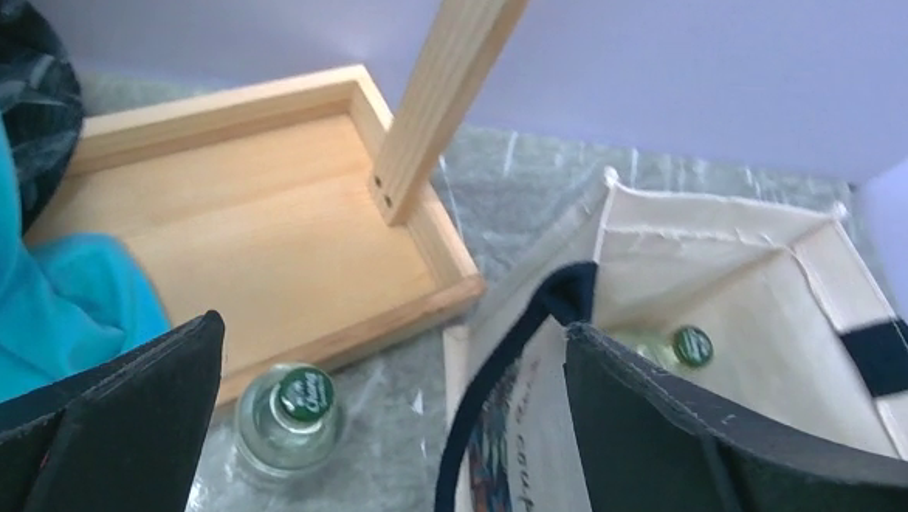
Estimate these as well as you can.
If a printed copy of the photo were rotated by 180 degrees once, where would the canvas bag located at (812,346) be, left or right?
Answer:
left
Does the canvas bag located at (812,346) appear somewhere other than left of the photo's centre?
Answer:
yes
